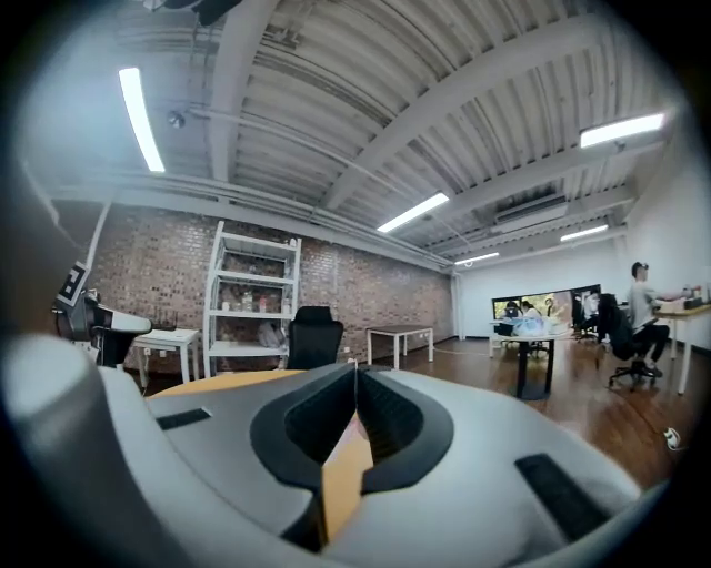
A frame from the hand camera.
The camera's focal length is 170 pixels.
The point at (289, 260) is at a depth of 8.3 feet.
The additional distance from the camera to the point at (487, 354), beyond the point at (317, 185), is 2.4 feet.
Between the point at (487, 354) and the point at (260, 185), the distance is 18.3 feet.
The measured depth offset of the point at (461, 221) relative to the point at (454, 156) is 5.1 feet.
